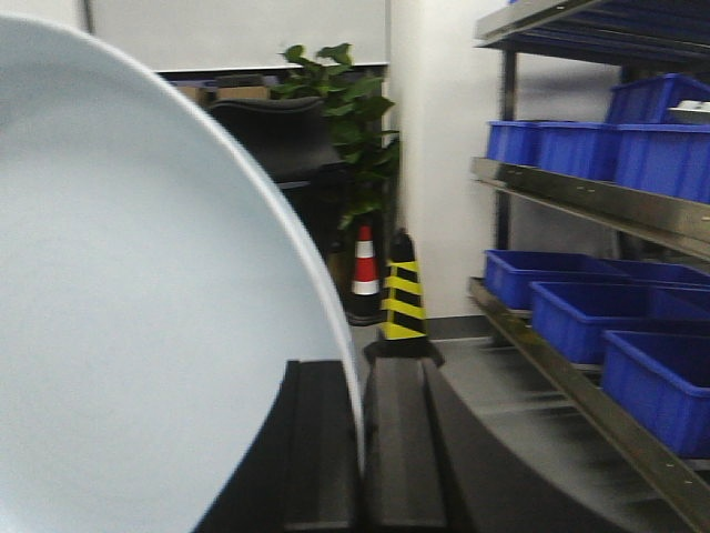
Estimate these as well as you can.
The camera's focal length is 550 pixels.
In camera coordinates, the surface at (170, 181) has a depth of five inches.
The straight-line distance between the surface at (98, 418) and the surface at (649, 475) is fifty-six inches.
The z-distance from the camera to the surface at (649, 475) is fifty inches.
